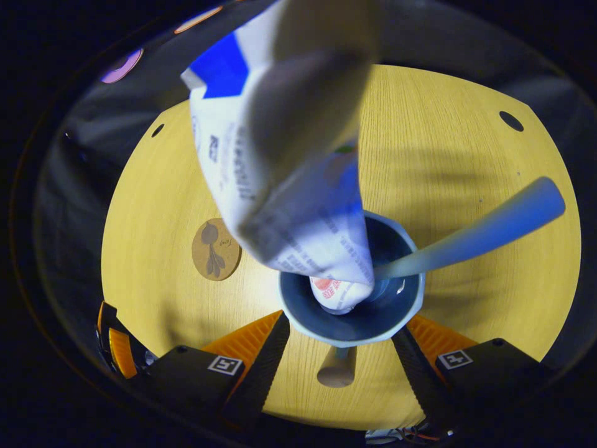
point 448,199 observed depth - 16.2 cm
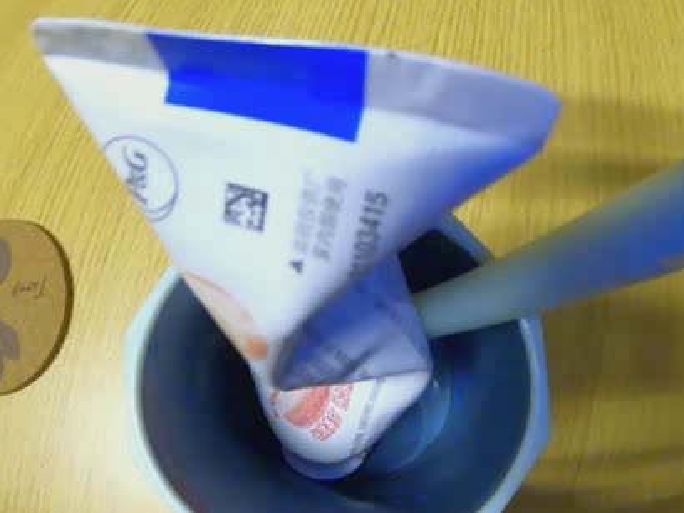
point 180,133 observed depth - 5.6 cm
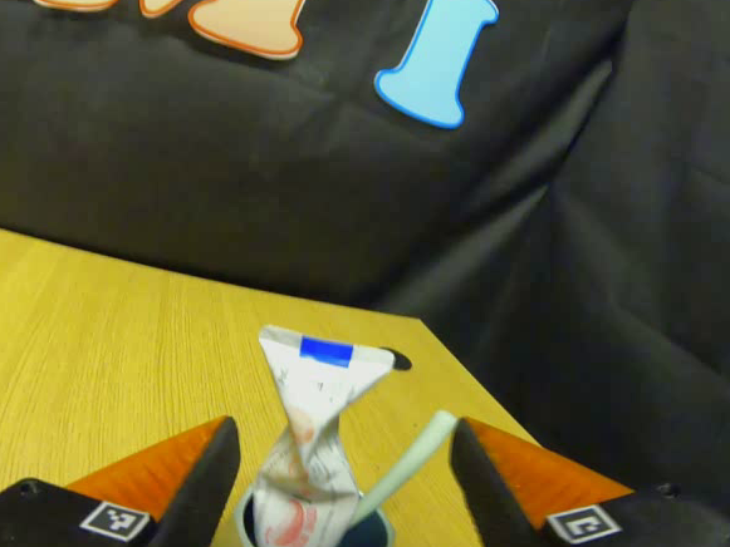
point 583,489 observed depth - 8.8 cm
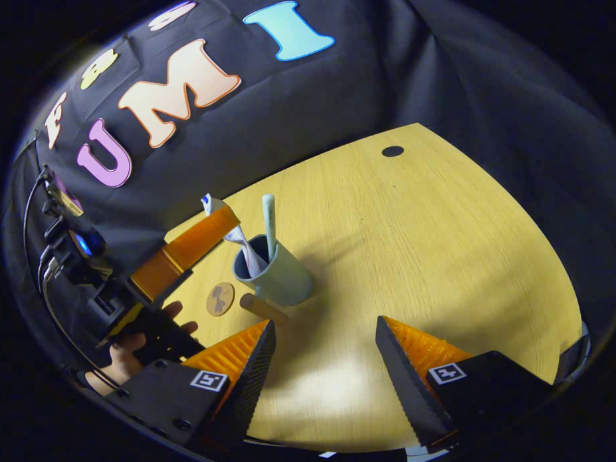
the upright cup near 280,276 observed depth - 24.9 cm
